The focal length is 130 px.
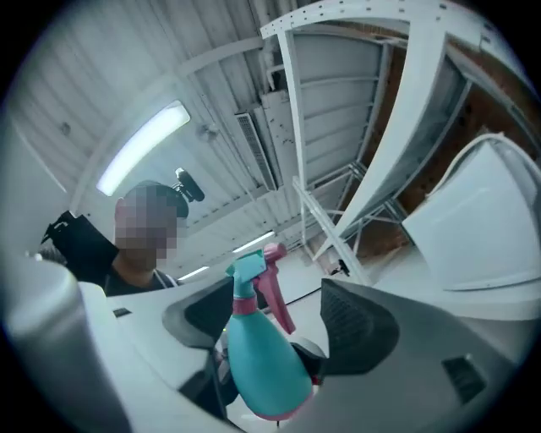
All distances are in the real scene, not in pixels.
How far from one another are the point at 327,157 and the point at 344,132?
206 millimetres

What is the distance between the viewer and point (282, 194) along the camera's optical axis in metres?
2.797

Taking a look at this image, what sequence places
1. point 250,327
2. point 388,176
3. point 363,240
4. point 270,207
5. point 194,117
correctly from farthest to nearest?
point 270,207 → point 363,240 → point 194,117 → point 388,176 → point 250,327

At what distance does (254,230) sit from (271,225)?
1.886ft

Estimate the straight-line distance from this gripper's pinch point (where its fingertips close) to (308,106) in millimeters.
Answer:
680

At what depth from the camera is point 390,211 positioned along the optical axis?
0.839 meters

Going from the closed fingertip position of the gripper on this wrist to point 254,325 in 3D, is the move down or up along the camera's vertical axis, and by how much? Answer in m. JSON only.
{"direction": "down", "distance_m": 0.057}

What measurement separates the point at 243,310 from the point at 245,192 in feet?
7.478

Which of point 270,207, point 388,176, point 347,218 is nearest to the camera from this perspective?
point 388,176

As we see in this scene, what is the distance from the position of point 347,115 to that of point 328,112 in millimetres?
162

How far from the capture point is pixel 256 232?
149.09 inches

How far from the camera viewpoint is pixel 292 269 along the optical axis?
19.565 feet

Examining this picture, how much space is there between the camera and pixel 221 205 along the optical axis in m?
2.277

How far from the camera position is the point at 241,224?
10.094 feet

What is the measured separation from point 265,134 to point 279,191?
1.451 meters

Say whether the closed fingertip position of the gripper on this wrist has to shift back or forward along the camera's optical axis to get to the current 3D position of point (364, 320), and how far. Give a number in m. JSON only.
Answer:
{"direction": "back", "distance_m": 0.050}

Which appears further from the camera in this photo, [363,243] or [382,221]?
[363,243]

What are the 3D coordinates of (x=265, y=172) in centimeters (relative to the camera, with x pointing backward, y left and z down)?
(-172.0, 11.7, -62.1)

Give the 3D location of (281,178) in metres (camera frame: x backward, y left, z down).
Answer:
(-1.906, -0.131, -0.579)

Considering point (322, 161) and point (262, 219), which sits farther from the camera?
point (262, 219)

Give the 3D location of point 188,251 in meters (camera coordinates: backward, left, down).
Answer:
(-3.011, 2.307, 0.949)

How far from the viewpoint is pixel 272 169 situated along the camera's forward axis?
68.87 inches

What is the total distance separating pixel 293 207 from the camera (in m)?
3.530

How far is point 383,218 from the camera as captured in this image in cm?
82.2

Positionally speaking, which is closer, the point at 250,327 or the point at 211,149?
the point at 250,327

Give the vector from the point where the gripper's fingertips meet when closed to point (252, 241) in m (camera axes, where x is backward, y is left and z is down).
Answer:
(-3.237, 0.556, 0.614)

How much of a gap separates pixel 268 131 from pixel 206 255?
3.821 metres
